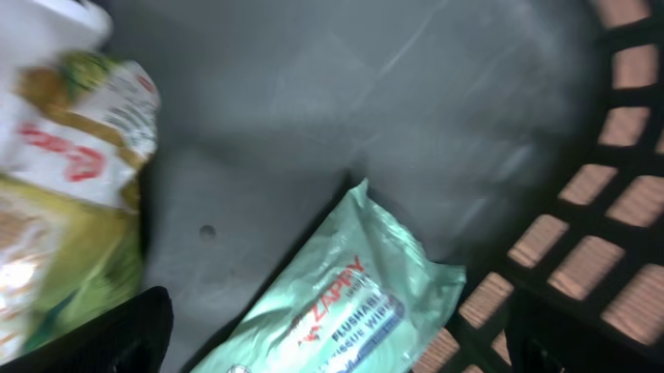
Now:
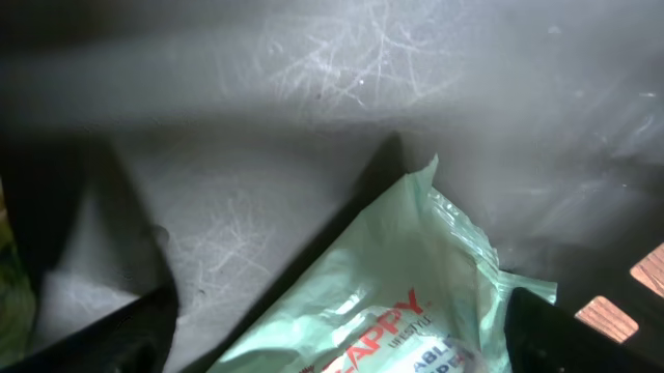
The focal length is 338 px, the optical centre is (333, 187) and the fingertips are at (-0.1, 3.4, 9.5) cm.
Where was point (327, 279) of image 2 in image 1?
[308, 256]
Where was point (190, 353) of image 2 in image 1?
[224, 318]
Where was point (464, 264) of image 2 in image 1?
[393, 246]
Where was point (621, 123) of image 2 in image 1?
[493, 160]
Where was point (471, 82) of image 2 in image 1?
[389, 138]
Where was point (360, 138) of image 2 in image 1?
[327, 173]
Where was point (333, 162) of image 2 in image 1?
[311, 188]
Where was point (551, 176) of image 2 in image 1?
[454, 194]
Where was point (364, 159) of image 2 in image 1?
[331, 188]
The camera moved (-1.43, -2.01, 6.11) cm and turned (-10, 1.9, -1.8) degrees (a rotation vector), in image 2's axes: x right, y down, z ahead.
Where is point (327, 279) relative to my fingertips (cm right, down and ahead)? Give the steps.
Match in image 1: (308, 256)
Lens distortion: small
With the camera's turn undone = (308, 256) rotated by (10, -1.9, 1.8) degrees = (296, 195)
Shift in y = 195 - 279 = -84 px
Pixels from centre = 195 - 187 = 8 px
Depth = (focal length * move down - pixels from centre * move ahead) / shift = (338 * (-2.01) - 8 * 6.11) / (-84) = (-679.38 - 48.88) / (-84) = -728.26 / (-84) = 8.7 cm
Right of the camera = (x - centre x) * depth / focal length = (327 - 333) * 8.7 / 338 = -0.2 cm
Down from the camera = (y - centre y) * depth / focal length = (279 - 187) * 8.7 / 338 = 2.4 cm
From the fingertips = (right, down, depth) - fingertips = (-0.2, 2.4, 8.7) - (-0.1, 3.4, 9.5) = (-0.1, -1.0, -0.8) cm
Would the fingertips close on that exact spot? maybe
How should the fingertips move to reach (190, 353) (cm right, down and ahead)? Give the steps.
Match in image 1: (224, 318)
Lens distortion: small
With the camera's turn undone = (224, 318) rotated by (10, -1.9, 1.8) degrees = (214, 251)
Shift in y = 251 - 353 = -102 px
Pixels from centre = 251 - 187 = 64 px
Depth = (focal length * move down - pixels from centre * move ahead) / shift = (338 * (-2.01) - 64 * 6.11) / (-102) = (-679.38 - 391.04) / (-102) = -1070.42 / (-102) = 10.5 cm
Right of the camera = (x - centre x) * depth / focal length = (190 - 333) * 10.5 / 338 = -4.4 cm
Down from the camera = (y - centre y) * depth / focal length = (353 - 187) * 10.5 / 338 = 5.2 cm
From the fingertips = (right, down, depth) - fingertips = (-4.4, 5.2, 10.5) - (-0.1, 3.4, 9.5) = (-4.3, 1.8, 1.0) cm
Would the fingertips close on that exact spot? no
